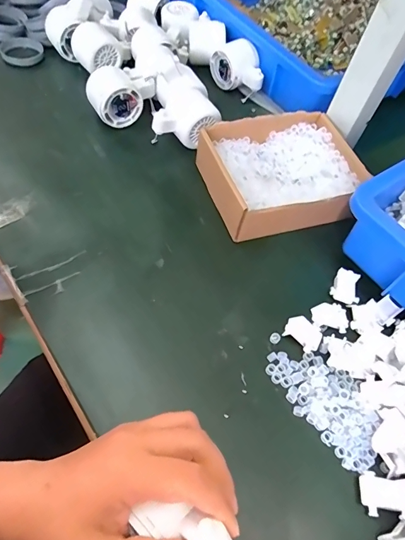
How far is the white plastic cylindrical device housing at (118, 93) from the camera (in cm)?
48.8
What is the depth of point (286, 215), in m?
0.426
